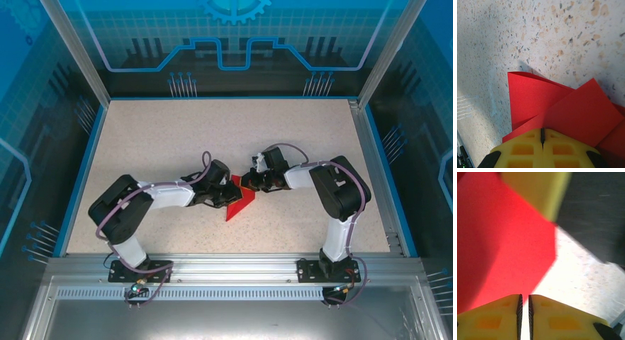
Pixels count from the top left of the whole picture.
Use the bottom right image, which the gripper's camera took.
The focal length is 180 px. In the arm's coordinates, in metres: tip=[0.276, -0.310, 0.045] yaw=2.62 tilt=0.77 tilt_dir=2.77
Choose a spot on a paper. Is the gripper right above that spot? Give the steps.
Paper: at (496, 243)
Where the gripper would land: (493, 279)
Offset right in the picture ≈ 0.004 m
Offset up in the picture ≈ 0.024 m
Picture right, in the arm's axes = (cos(yaw), sin(yaw)) = (cos(2.62), sin(2.62)) = (-0.867, 0.498)
Picture up, in the arm's axes = (-sin(yaw), cos(yaw)) = (-0.498, -0.867)
Move = offset right × picture right + offset up × picture up = 0.004 × (-0.867, 0.498) + 0.024 × (-0.498, -0.867) = (-0.015, -0.019) m
New position = tip + move = (0.276, -0.310) + (-0.015, -0.019) = (0.261, -0.329) m
Distance to move = √((-0.015)² + (-0.019)²) = 0.024 m
Lined up (within 0.02 m)? 0.024 ≥ 0.02, so no
